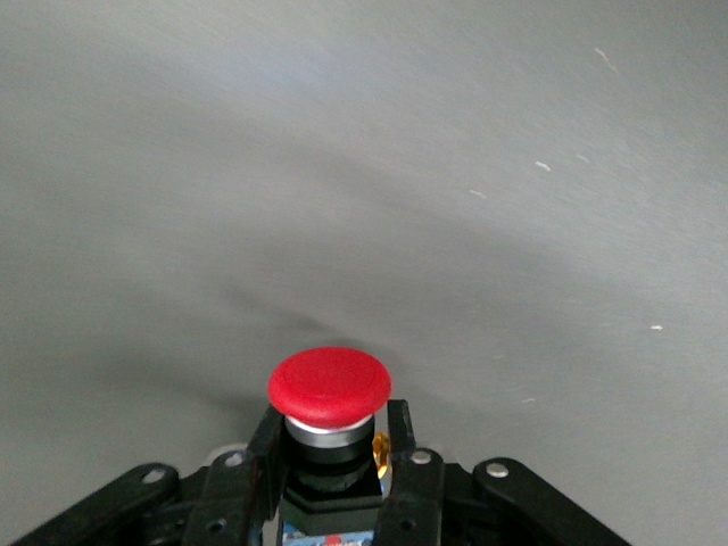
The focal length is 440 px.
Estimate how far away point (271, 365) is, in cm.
18.0
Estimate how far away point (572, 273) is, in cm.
17.3
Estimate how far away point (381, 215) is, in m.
0.163
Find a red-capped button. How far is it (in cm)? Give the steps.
Location: (327, 387)
Edge pixels: (269, 387), (390, 387)
Size in the image = 390 − 269 = 121 px
Physical size ≈ 3.6 cm
Depth = focal length × physical size ÷ size in the image = 440 × 3.6 ÷ 121 = 13.1 cm
